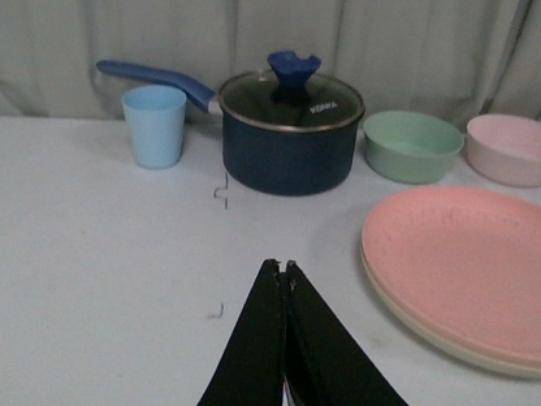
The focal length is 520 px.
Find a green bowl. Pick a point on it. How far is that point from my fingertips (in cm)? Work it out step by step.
Where the fingertips would meet: at (268, 264), depth ≈ 10.2 cm
Green bowl: at (399, 137), depth ≈ 69.5 cm
Ahead = object depth − fingertip depth = 69.5 − 10.2 = 59.3 cm
Right of the fingertips ≈ 22.9 cm
Down from the fingertips ≈ -4.4 cm
Distance = √(ahead² + right² + down²) = √(59.3² + 22.9² + (-4.4)²) = 63.7 cm
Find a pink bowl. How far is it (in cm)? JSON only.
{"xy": [513, 165], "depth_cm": 60.6}
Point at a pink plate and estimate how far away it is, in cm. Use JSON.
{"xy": [498, 280], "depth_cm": 47.0}
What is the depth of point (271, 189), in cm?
59.2
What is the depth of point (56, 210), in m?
0.566
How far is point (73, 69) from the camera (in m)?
0.689
